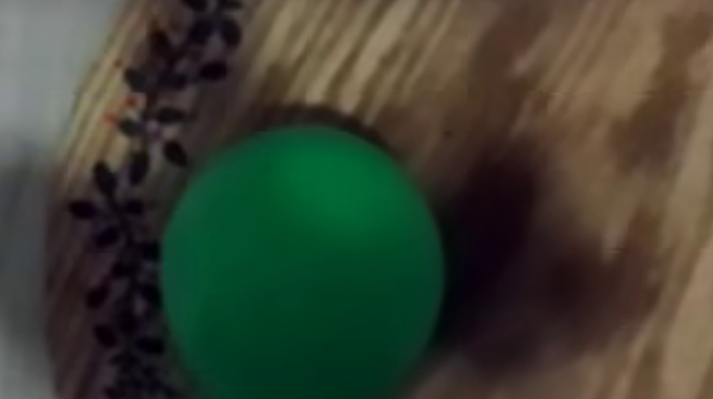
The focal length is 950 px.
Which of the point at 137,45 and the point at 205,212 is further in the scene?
the point at 137,45

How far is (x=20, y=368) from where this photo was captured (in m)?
0.246

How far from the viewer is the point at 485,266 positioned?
0.232 m

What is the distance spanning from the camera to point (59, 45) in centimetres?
23.6

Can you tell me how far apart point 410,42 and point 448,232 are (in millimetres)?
47

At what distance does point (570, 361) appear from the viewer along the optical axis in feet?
0.764

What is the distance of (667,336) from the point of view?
0.756 feet

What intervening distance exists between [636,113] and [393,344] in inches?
3.36

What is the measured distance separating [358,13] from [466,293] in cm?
7.3

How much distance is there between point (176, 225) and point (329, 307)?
3.7 centimetres

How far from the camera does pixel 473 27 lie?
226 mm

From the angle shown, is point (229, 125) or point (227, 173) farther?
point (229, 125)

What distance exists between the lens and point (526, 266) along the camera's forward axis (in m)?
0.231

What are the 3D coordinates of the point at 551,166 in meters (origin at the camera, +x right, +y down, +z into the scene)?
(0.047, -0.008, 0.228)

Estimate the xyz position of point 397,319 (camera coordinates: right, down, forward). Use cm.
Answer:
(0.8, 2.5, 19.4)

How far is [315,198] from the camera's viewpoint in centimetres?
18.6

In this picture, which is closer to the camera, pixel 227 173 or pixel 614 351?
pixel 227 173

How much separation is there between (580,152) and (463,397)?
6.8 cm

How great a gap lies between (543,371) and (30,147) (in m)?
0.145

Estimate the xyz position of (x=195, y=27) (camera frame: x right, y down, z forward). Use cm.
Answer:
(-3.9, -4.2, 22.5)

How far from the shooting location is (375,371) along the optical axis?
0.196 m
